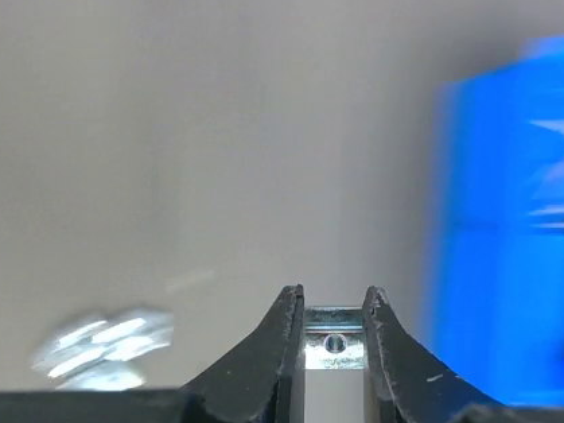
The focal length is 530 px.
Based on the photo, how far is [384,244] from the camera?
0.948 ft

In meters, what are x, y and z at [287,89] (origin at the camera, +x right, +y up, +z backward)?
(0.003, 0.062, -0.272)

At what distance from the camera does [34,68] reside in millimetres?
245

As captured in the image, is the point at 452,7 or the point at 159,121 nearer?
the point at 159,121

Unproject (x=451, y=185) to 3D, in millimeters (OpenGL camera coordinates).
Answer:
(97, 15, -295)

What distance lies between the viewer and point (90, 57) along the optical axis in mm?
250

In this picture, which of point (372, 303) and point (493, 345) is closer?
point (372, 303)

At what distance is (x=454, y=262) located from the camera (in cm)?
28.8

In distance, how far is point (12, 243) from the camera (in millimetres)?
247

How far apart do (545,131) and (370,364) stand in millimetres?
270

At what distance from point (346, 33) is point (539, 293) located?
0.19 m

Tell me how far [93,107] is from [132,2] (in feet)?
0.17

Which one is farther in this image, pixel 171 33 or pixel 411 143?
pixel 411 143

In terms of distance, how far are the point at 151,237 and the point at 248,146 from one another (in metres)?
0.07

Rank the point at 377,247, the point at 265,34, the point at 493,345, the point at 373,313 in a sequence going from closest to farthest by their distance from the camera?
the point at 373,313 → the point at 493,345 → the point at 265,34 → the point at 377,247

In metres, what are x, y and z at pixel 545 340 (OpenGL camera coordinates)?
(0.166, -0.081, -0.314)

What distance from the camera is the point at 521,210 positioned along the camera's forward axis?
0.24 m

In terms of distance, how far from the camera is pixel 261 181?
0.890ft

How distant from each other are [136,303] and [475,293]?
0.17 meters

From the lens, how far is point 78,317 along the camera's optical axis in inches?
10.02

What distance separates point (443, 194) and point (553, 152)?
0.259 ft

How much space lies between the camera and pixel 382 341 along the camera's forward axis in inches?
3.90

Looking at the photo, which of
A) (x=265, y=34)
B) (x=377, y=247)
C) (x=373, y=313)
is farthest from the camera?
(x=377, y=247)
